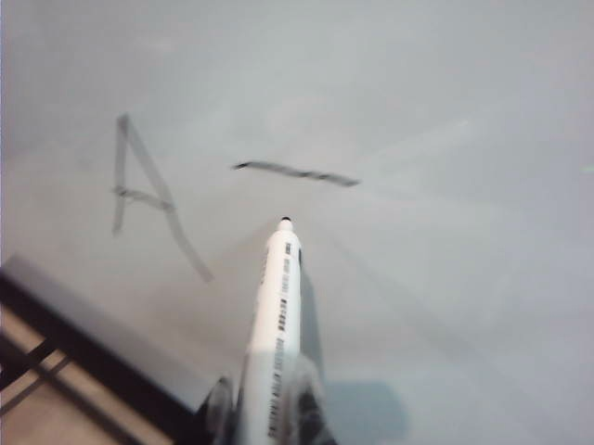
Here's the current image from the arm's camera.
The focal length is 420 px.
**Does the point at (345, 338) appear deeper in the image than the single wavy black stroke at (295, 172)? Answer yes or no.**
Yes.

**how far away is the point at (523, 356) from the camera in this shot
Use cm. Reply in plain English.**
Along the camera's viewing axis, the point at (523, 356) is 17.5 cm out.

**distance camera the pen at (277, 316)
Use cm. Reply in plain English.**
Relative to the camera, the pen at (277, 316) sits at a depth of 11.8 cm.

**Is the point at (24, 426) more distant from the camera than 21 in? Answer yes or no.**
Yes.

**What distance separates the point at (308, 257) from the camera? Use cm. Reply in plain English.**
The z-distance from the camera to the point at (308, 257) is 22.1 cm.

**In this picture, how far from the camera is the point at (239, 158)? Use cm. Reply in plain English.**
The point at (239, 158) lies at roughly 21.3 cm from the camera.

